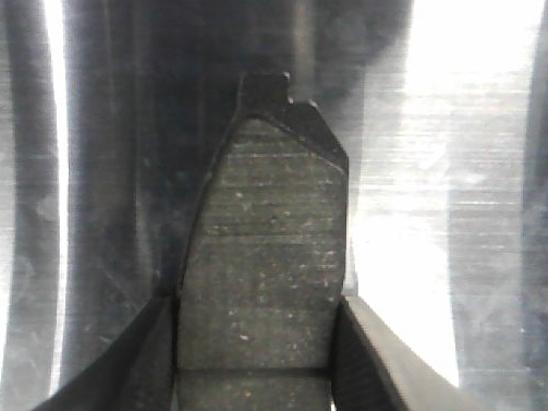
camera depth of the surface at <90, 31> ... 11.3 centimeters
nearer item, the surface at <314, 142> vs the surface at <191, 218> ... the surface at <314, 142>
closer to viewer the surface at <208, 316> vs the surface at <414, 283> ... the surface at <208, 316>
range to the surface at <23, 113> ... 11.7 centimeters
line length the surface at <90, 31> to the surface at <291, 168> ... 5.3 centimeters
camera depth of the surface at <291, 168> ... 10.3 centimeters
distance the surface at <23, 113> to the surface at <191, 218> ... 4.5 centimeters
